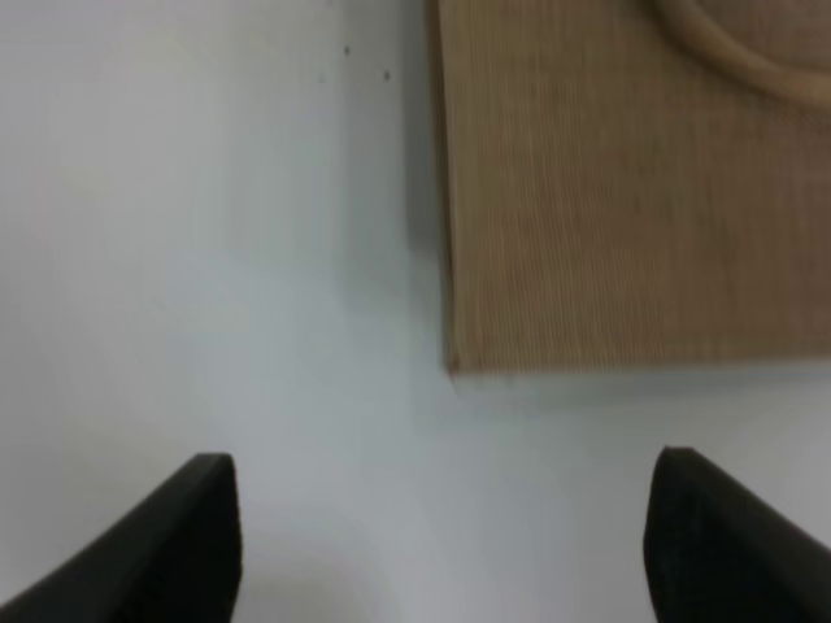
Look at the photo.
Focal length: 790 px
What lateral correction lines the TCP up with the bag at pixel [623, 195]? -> right: 3.6 in
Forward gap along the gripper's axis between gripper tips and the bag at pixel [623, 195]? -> around 10.1 in
